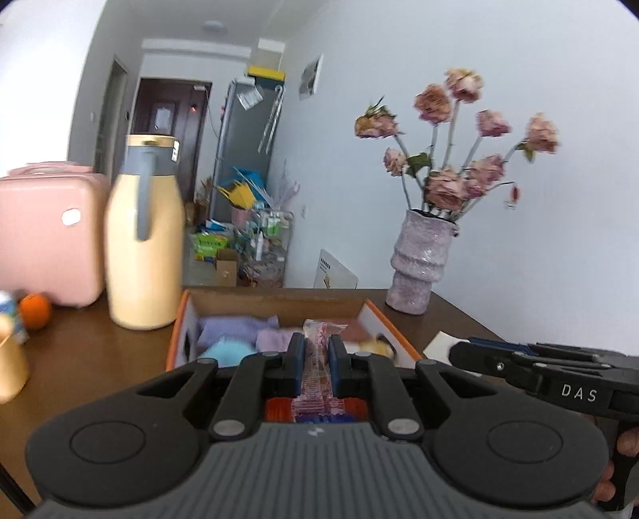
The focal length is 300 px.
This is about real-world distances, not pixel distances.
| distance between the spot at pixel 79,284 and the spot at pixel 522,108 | 108.5cm |
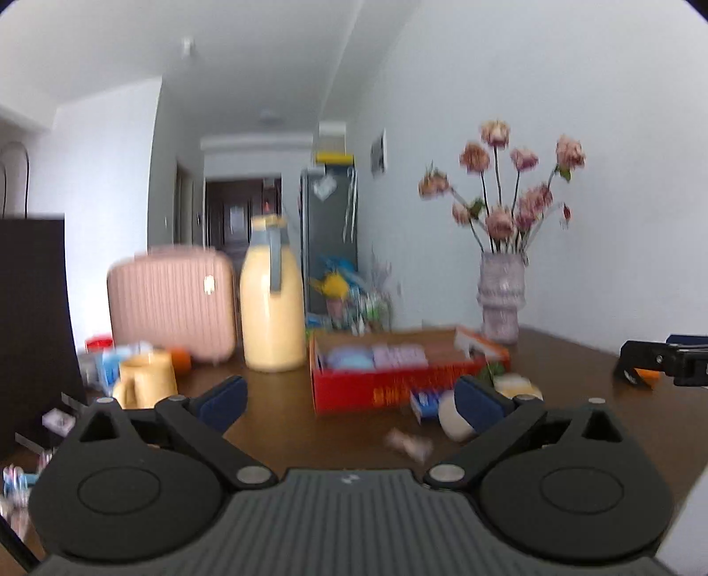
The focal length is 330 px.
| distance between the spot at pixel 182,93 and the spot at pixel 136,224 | 151.3cm |
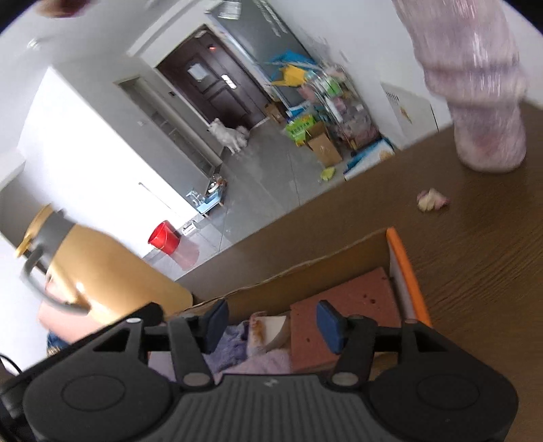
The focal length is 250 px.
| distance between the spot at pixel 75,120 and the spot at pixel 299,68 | 236.7cm |
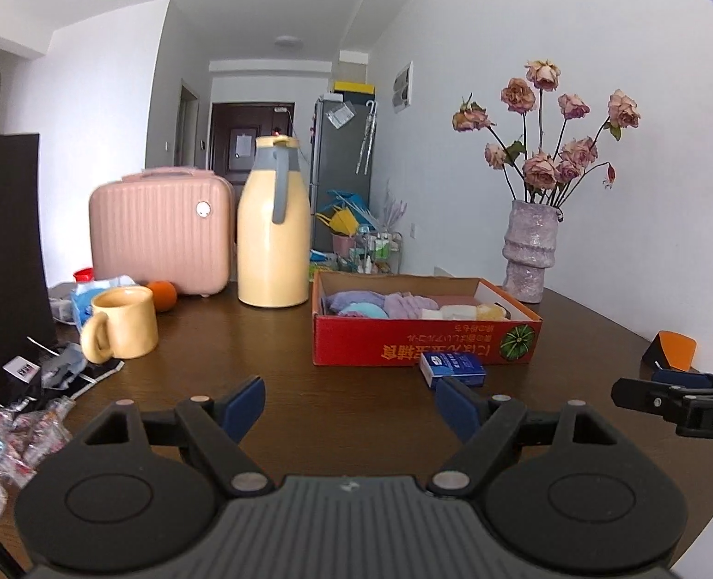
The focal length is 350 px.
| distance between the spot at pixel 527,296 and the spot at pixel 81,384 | 88.4cm |
